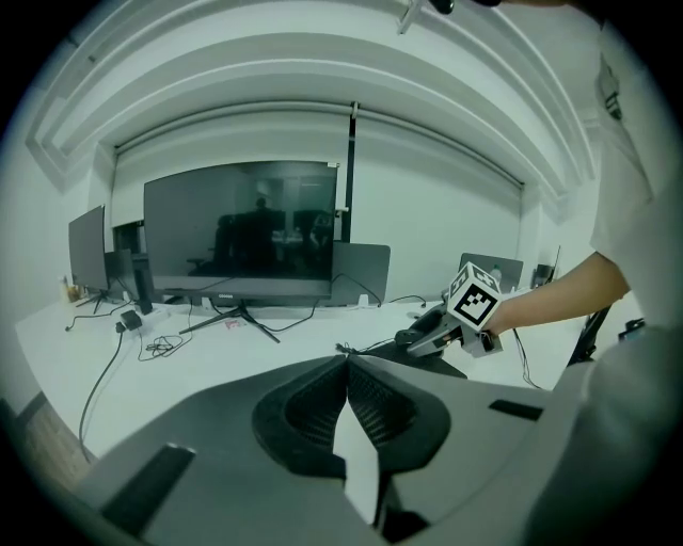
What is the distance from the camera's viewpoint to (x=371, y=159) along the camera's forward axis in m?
0.759

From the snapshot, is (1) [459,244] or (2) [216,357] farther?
(1) [459,244]

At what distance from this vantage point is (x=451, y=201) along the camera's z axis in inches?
35.07

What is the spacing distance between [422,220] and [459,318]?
0.830 metres

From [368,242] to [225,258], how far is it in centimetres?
68.4

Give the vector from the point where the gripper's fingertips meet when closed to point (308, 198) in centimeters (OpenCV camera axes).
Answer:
(-9.5, -24.4, 26.7)

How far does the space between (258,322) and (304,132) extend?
0.921 m

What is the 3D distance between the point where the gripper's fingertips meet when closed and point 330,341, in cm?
35.6

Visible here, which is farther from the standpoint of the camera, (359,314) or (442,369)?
(359,314)

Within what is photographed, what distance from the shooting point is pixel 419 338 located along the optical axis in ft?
1.022

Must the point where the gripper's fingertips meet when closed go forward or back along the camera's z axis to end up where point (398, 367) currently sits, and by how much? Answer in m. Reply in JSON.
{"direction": "back", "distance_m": 0.020}

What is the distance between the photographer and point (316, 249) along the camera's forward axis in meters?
0.417

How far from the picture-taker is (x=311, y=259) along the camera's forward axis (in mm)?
423

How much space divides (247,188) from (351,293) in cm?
48.9

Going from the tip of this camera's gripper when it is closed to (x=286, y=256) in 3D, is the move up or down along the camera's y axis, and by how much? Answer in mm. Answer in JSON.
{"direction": "up", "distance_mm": 101}

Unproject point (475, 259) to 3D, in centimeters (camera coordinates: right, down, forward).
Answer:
(68.2, -7.8, 70.0)

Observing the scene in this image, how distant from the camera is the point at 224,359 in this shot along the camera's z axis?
1.025 ft

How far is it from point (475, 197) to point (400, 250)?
0.748 metres

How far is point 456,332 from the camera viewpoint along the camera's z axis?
23.8 cm

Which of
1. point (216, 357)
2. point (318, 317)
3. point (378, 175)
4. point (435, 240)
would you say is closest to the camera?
point (216, 357)

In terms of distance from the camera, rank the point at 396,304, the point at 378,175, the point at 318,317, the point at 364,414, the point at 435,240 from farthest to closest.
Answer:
the point at 435,240, the point at 378,175, the point at 396,304, the point at 318,317, the point at 364,414

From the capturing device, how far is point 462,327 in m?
0.228

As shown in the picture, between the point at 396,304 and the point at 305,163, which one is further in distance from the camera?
the point at 396,304

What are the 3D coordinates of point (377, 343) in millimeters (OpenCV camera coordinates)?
(94, 197, 430)

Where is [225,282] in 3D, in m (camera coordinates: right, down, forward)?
(-0.337, 0.021, 0.401)

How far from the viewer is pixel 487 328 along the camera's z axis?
0.713ft

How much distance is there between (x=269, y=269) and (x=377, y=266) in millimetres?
382
